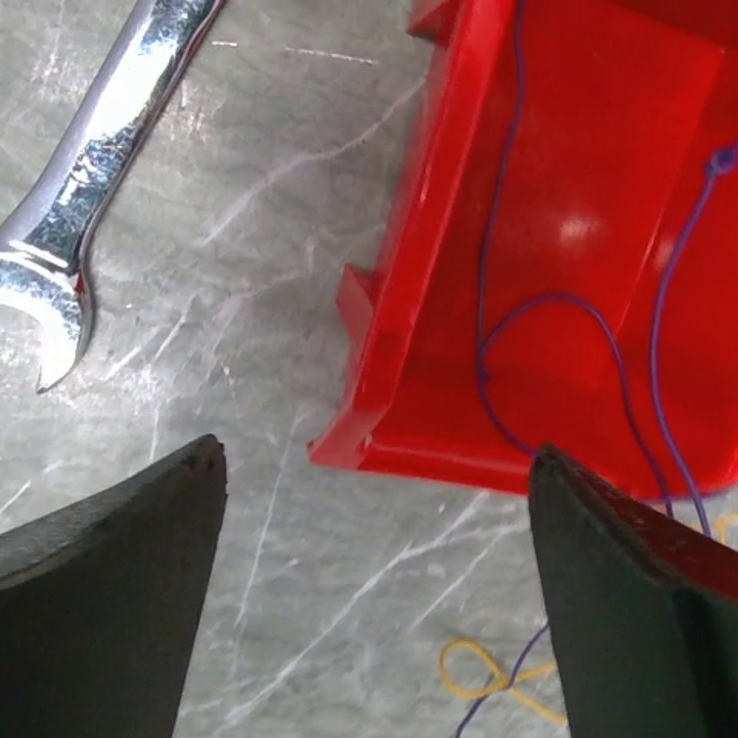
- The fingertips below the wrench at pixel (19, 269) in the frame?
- Yes.
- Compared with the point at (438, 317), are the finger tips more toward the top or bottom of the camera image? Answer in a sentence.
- The finger tips are nearer the bottom of the camera image than the point at (438, 317).
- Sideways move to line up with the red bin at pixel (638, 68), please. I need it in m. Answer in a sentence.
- The TCP must translate sideways to align with the red bin at pixel (638, 68), by 0.085 m right.
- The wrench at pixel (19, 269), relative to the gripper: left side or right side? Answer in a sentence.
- Horizontally, the wrench at pixel (19, 269) is offset from the gripper to the left.
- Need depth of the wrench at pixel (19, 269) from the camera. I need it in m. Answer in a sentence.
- The camera sees the wrench at pixel (19, 269) at a depth of 0.203 m.
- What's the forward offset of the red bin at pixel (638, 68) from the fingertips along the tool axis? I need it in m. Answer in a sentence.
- Depth-wise, along the approach, the red bin at pixel (638, 68) lies in front of the fingers by 0.144 m.
